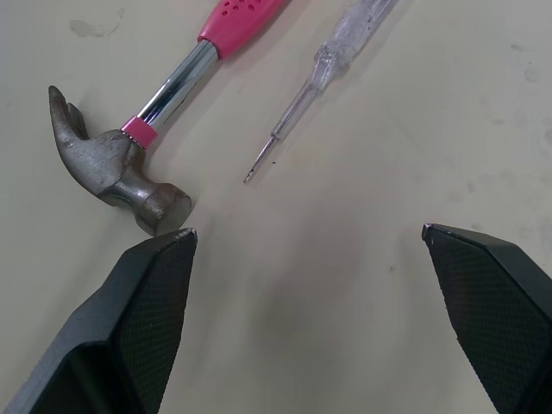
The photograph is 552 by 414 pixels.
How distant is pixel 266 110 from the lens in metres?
0.138

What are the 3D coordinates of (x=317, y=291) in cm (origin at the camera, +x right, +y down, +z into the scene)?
(1.4, 2.9, 11.6)

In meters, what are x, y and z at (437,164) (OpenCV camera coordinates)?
(0.062, -0.016, 0.130)

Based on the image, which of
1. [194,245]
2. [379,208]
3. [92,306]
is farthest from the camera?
[379,208]

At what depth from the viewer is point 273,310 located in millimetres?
115

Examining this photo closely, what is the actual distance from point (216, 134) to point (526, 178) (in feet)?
0.396

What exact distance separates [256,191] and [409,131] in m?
0.065

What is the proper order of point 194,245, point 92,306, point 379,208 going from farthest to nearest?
point 379,208, point 194,245, point 92,306

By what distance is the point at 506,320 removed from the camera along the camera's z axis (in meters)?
0.066

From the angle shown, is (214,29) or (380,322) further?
(214,29)

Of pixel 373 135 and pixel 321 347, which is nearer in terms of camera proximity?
pixel 321 347

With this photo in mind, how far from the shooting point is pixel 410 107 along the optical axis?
0.137m

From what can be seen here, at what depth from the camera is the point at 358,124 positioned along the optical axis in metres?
0.135

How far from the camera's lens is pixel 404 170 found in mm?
129

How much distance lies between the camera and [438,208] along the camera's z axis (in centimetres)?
12.5

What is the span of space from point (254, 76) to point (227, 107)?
18 millimetres

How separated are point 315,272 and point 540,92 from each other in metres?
0.119

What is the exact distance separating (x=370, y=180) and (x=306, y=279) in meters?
0.044

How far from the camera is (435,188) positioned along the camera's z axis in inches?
5.02

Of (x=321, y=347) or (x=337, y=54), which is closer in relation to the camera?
(x=321, y=347)

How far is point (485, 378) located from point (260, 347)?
6.3cm

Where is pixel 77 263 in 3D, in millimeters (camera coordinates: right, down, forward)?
(-73, 21, 123)

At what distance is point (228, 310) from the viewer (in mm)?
115
